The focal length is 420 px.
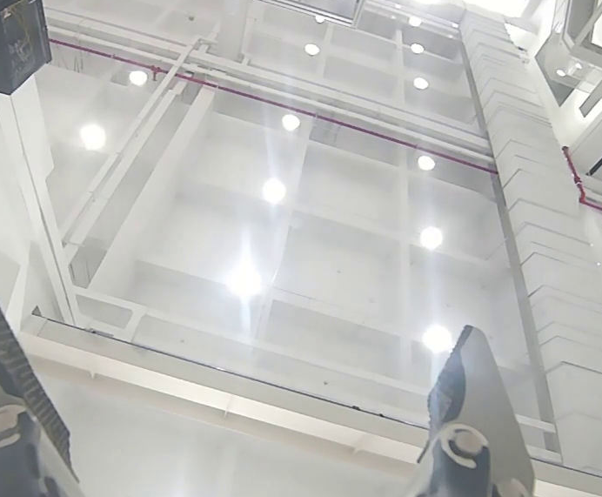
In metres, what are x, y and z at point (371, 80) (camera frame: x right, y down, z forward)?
(0.929, -2.227, 6.043)

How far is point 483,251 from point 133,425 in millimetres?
3900

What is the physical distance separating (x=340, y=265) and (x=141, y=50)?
3187mm

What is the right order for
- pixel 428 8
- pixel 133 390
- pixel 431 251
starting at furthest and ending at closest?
pixel 428 8
pixel 431 251
pixel 133 390

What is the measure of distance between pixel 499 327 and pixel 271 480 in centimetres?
249.9

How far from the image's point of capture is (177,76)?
15.056ft

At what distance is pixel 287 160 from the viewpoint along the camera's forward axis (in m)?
4.503

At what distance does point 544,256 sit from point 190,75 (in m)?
3.919

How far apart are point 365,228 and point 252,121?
1.776 m

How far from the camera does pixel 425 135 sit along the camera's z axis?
17.314 ft

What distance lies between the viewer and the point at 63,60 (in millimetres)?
4477

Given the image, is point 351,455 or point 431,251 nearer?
point 351,455

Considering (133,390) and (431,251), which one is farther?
(431,251)

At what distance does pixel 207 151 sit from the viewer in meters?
4.418

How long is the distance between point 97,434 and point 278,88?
404.6 cm

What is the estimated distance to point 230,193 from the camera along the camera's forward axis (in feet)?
13.398

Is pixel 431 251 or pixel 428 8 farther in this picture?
pixel 428 8

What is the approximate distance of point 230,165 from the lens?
4338mm

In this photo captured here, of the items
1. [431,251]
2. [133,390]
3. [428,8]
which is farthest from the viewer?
[428,8]

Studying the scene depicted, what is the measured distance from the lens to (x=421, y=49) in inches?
272.53

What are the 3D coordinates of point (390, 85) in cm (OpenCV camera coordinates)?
(116.9, -214.8, 603.8)

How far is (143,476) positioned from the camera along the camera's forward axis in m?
2.494

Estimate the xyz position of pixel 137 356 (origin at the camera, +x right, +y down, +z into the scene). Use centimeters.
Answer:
(-100.1, 65.2, 239.8)
